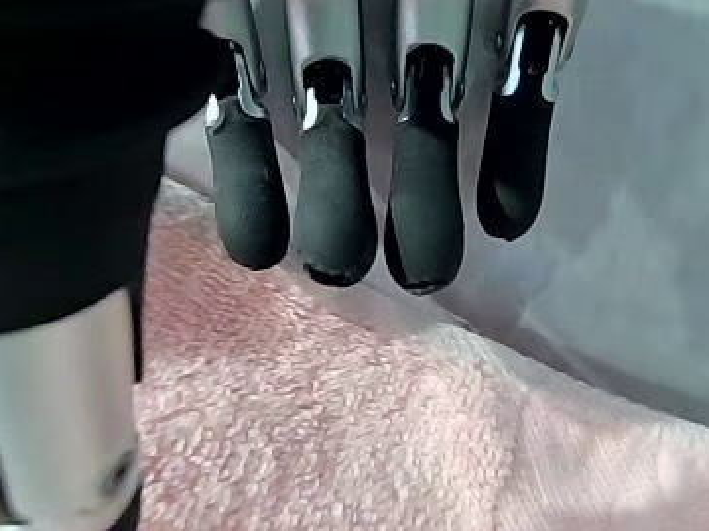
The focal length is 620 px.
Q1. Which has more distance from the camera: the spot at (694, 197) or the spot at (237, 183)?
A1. spot at (694, 197)

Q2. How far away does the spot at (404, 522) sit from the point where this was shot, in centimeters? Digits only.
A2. 12.9

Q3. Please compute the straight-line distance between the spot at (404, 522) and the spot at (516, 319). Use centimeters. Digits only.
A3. 10.0

